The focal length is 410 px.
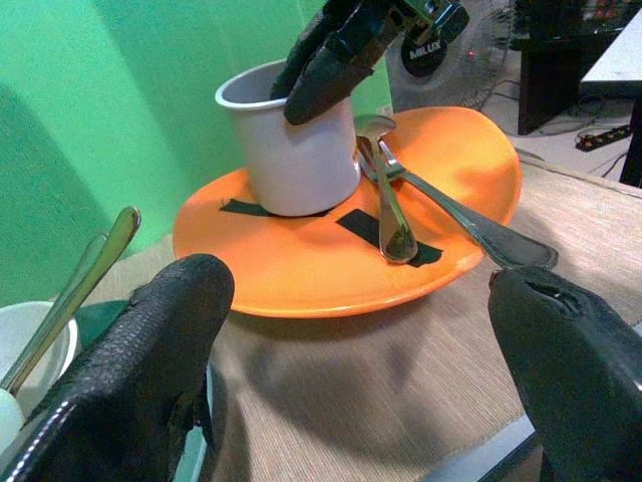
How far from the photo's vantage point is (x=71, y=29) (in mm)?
298

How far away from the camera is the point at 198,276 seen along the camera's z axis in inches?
3.20

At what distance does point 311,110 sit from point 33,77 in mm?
233

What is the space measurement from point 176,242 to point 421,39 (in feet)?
0.60

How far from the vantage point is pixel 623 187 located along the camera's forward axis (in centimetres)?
28.7

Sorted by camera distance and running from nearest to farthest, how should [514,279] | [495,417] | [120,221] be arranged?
[514,279]
[495,417]
[120,221]

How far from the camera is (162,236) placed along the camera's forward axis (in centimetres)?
39.0

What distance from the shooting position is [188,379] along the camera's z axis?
77 millimetres

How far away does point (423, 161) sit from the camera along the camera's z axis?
0.27 m

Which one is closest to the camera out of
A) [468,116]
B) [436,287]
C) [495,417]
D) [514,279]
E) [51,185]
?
[514,279]

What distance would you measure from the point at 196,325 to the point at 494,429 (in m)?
0.16

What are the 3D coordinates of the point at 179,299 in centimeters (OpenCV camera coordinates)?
(-2.6, 1.0, 7.3)

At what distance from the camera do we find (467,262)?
16.9 cm

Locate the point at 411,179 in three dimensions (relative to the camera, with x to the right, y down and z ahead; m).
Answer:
(0.049, -0.035, 0.233)

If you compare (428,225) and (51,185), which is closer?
(428,225)

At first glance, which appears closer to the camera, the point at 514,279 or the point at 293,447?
the point at 514,279

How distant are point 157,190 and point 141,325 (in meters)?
0.34

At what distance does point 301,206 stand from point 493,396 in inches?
5.74

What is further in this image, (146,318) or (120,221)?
(120,221)

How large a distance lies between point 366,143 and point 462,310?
0.13 m

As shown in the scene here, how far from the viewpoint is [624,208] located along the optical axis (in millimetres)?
270

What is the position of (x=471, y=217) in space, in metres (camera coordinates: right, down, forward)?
(0.067, -0.011, 0.186)

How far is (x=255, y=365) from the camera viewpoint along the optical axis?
0.803ft
